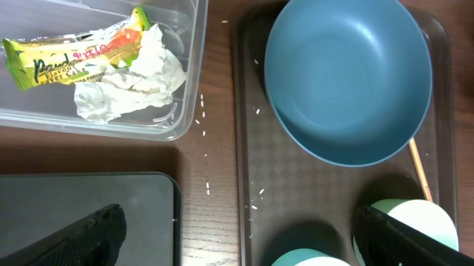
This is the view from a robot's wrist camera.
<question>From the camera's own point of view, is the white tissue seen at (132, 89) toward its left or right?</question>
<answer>Left</answer>
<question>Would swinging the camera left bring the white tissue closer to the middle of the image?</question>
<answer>Yes</answer>
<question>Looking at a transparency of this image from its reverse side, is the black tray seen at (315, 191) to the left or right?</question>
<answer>Left</answer>
